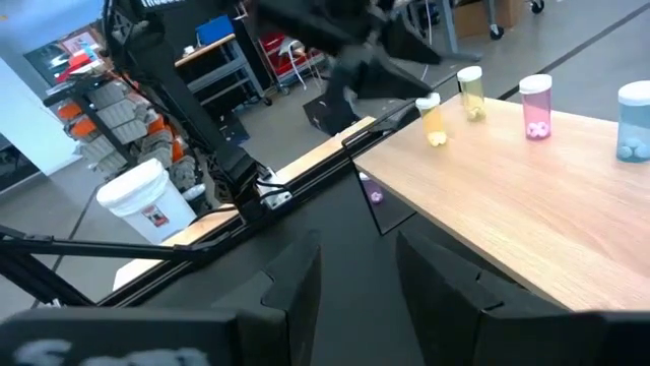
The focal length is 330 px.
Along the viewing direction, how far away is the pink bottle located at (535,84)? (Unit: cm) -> roughly 30.9 cm
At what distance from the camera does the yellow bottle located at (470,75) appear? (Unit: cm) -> roughly 38.3 cm
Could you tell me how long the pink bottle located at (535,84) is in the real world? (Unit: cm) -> roughly 6.6 cm
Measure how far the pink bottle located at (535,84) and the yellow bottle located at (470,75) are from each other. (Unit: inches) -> roughly 3.4 in
